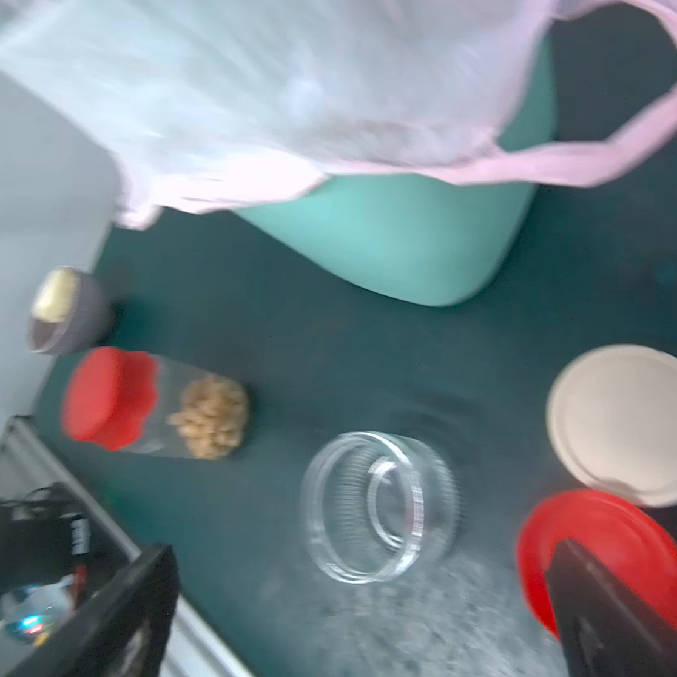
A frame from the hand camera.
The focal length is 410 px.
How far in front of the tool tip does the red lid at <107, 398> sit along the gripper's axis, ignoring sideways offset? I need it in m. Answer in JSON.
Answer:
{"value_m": 0.174}
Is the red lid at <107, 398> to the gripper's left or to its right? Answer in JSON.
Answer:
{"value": "left"}
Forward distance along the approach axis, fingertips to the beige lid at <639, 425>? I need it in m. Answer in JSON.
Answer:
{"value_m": 0.116}
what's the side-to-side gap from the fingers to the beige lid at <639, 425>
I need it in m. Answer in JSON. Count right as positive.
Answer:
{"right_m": 0.150}
